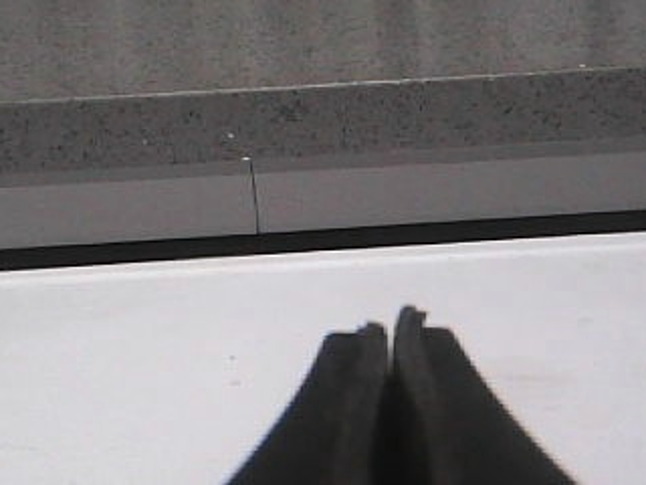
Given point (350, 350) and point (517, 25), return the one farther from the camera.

point (517, 25)

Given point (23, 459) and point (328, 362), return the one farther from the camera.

point (23, 459)

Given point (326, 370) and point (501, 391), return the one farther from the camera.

point (501, 391)

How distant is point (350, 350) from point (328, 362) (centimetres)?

0.5

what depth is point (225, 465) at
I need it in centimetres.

40.1

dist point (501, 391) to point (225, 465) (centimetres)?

12.0

